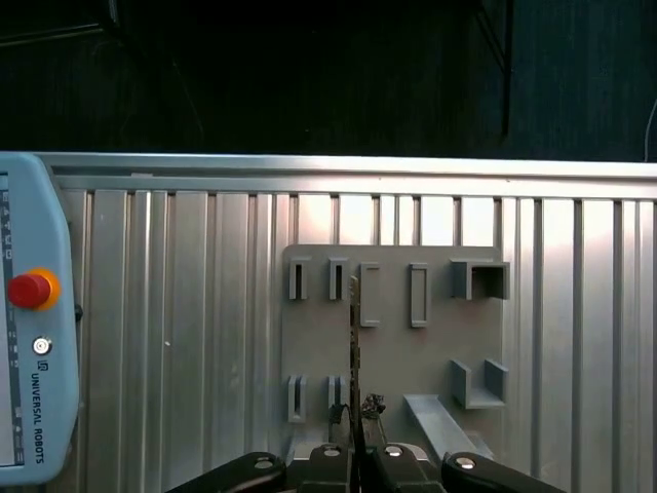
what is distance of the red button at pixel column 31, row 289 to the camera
33.6 cm.

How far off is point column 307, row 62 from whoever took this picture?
119.3 cm.

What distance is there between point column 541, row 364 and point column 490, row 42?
106.9 cm.

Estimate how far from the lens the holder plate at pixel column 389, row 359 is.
38.3 cm.

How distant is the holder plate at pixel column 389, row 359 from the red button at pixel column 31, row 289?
31.7 cm.

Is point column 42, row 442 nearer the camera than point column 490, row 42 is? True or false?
True.

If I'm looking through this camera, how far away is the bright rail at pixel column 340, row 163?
39.2 cm.

